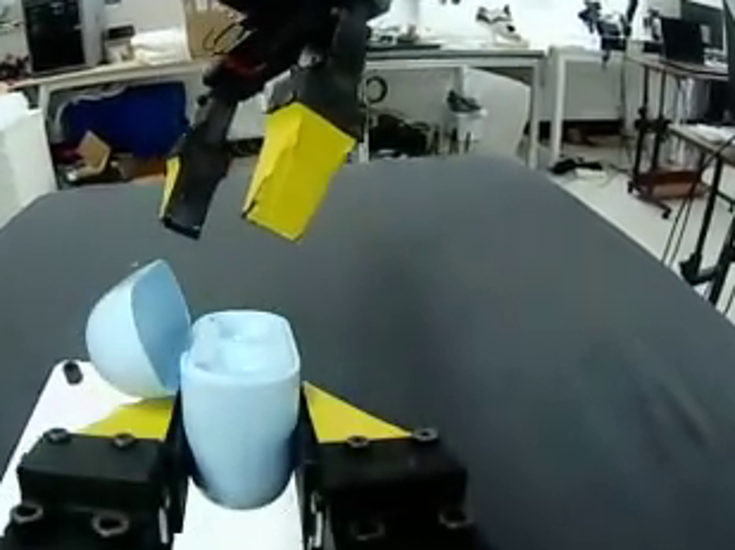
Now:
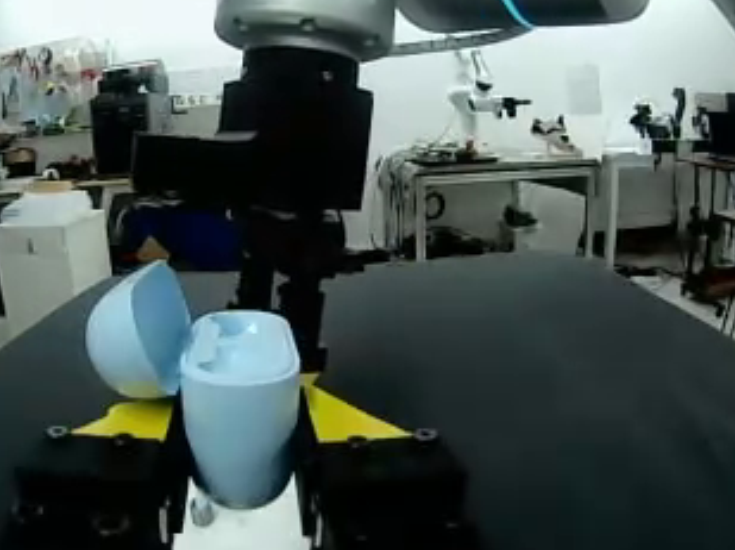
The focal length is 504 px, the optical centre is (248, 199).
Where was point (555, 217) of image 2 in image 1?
[499, 105]
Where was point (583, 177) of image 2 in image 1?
[529, 67]
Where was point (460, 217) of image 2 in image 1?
[402, 101]
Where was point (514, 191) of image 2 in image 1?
[458, 77]
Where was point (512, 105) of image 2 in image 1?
out of view
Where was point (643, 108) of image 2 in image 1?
[592, 4]
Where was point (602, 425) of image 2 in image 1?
[544, 369]
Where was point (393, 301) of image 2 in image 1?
[332, 213]
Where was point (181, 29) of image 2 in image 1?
out of view
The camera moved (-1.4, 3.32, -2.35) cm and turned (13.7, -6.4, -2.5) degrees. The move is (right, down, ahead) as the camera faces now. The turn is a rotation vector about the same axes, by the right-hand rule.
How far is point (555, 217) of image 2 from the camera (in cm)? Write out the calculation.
In image 1: (499, 105)
Lens distortion: too large to triangulate
Depth: about 263.0 cm
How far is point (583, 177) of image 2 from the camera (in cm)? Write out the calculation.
In image 1: (529, 67)
Lens distortion: too large to triangulate
Depth: about 209.3 cm
